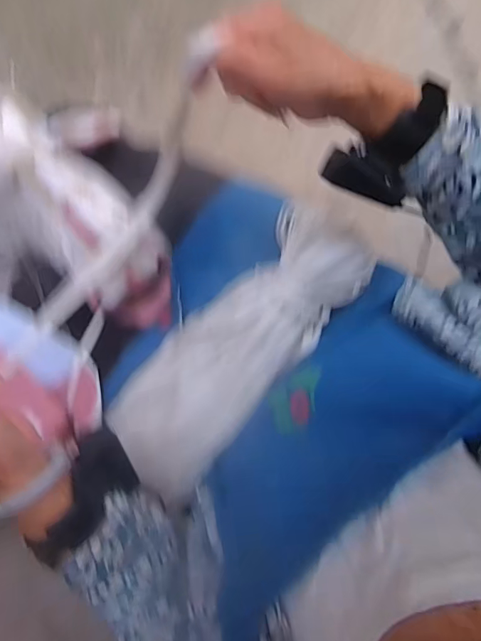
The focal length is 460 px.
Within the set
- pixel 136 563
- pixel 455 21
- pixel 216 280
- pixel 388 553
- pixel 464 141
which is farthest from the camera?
pixel 455 21

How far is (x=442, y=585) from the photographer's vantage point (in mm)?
193

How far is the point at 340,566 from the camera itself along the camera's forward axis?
247 mm

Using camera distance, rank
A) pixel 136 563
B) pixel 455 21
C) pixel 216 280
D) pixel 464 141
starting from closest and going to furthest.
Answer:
pixel 464 141 → pixel 136 563 → pixel 216 280 → pixel 455 21

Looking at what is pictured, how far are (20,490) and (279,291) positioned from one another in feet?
0.928

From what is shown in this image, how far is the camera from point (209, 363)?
48.4 centimetres

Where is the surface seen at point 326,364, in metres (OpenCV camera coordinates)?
(0.072, 0.037, 0.385)

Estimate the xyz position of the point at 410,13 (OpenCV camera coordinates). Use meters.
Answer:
(0.330, -0.594, 0.888)

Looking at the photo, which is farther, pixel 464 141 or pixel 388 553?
pixel 464 141

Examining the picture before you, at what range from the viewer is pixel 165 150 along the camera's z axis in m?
0.432

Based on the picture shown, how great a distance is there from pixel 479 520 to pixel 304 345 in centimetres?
28.5

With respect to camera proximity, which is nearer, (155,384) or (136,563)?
(136,563)

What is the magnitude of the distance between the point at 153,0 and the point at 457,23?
0.590 m

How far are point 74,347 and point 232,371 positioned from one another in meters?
0.180

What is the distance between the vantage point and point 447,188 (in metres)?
0.349

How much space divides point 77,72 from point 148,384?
2.297 feet

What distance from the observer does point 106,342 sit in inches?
21.12

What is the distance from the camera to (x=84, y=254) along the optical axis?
1.638 feet

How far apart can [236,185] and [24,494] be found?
0.385 metres

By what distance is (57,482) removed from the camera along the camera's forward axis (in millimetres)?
344

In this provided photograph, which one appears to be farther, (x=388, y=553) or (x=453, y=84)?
(x=453, y=84)

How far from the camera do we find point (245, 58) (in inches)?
12.39

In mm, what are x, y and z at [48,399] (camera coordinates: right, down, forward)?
(-213, 87, 510)
